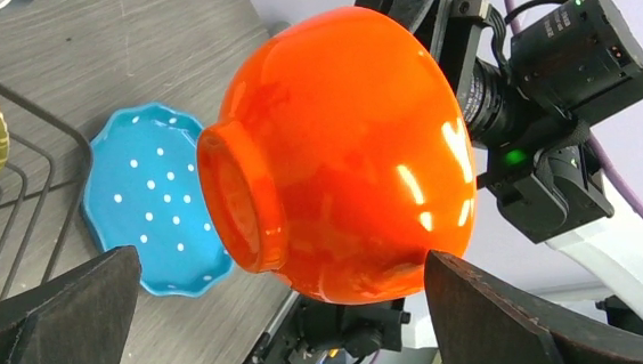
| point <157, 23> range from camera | 557 millimetres |
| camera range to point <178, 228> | 494 millimetres |
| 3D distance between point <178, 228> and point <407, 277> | 379 millimetres |
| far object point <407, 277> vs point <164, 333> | point <164, 333> |
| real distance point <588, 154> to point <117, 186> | 392 millimetres |
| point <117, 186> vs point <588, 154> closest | point <588, 154> |
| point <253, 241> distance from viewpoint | 157 millimetres |
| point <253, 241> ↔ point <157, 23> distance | 478 millimetres |
